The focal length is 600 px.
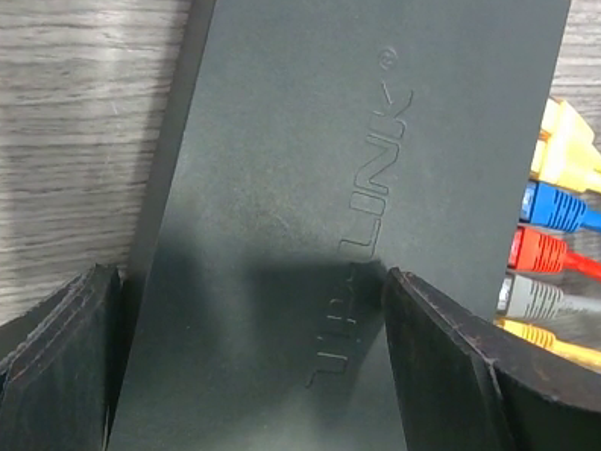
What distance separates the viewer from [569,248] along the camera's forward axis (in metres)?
0.22

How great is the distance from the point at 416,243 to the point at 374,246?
13mm

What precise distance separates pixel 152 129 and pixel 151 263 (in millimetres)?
41

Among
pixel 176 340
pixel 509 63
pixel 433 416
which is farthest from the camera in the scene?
pixel 509 63

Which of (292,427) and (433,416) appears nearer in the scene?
(433,416)

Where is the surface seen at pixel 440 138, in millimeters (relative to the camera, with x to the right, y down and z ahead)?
(36, -22, 154)

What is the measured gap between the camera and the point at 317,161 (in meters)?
0.14

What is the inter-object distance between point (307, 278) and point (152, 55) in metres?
0.07

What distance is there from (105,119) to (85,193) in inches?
0.76

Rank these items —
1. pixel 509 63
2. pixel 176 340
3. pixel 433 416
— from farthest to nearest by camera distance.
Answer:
pixel 509 63
pixel 176 340
pixel 433 416

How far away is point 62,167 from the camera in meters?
0.14

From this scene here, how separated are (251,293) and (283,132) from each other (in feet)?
0.12

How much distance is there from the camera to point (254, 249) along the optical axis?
0.447 ft

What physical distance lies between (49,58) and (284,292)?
79mm

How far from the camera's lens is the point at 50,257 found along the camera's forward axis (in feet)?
0.48

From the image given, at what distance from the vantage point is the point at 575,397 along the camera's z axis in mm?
74

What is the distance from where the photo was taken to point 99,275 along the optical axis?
0.14 m

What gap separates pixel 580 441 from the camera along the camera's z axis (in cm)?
6.0

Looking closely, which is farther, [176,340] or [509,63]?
[509,63]

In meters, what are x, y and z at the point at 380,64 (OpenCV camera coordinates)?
(0.019, -0.039, 0.144)

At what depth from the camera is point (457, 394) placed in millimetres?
96

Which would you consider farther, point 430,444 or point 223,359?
point 223,359

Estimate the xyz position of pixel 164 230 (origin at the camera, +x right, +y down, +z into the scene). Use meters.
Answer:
(-0.029, 0.001, 0.127)
